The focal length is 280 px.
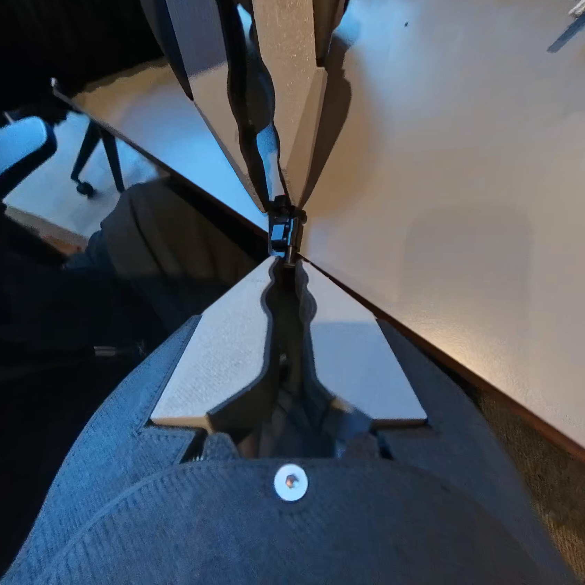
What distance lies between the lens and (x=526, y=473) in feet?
2.108

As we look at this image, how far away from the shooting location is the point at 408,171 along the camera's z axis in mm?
146

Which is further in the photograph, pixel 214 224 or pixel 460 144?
pixel 214 224

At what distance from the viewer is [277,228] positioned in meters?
0.151

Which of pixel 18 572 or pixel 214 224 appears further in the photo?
pixel 214 224

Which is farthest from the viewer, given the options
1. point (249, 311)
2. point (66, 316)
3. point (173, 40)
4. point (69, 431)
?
point (66, 316)

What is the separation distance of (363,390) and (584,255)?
0.371 feet

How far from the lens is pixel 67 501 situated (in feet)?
0.165

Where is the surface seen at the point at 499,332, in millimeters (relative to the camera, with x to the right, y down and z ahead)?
(84, 16, 115)

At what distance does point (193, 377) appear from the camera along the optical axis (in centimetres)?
7.4

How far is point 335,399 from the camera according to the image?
6.9 centimetres

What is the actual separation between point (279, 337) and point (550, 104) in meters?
0.201

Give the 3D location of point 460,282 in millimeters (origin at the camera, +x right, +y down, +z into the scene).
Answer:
(74, -5, 124)

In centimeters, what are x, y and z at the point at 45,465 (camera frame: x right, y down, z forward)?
(-15.4, 10.8, 17.4)

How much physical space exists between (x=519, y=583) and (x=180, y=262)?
1.172ft

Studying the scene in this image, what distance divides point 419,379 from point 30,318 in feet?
0.869

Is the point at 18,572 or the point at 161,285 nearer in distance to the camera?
the point at 18,572

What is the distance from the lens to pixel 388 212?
0.144m

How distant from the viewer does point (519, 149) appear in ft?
0.430

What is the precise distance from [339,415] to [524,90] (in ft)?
0.587

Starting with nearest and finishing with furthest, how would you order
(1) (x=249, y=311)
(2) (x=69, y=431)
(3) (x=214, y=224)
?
1. (1) (x=249, y=311)
2. (2) (x=69, y=431)
3. (3) (x=214, y=224)

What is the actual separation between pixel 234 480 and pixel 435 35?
0.235 m

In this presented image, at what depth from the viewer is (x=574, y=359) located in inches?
4.13
